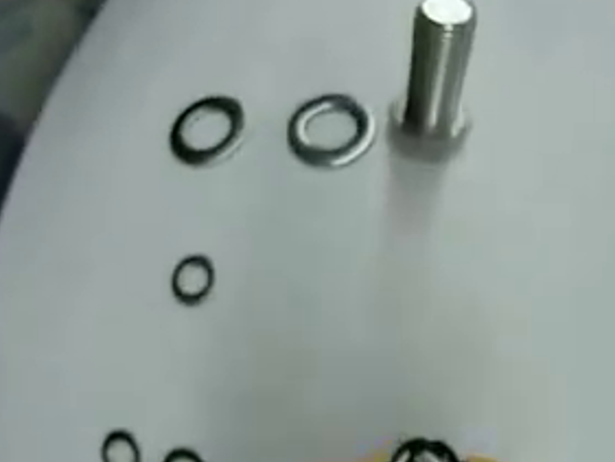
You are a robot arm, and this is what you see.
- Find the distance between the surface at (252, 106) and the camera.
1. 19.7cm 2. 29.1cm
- 1
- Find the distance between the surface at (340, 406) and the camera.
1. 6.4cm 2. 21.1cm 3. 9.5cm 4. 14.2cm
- 4
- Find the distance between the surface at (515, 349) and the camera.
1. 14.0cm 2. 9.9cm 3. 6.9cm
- 1
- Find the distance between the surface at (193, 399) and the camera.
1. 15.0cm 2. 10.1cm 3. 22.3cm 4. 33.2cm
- 1
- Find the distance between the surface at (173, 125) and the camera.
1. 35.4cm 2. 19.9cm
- 2
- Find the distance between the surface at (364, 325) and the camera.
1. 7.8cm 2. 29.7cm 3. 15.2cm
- 3
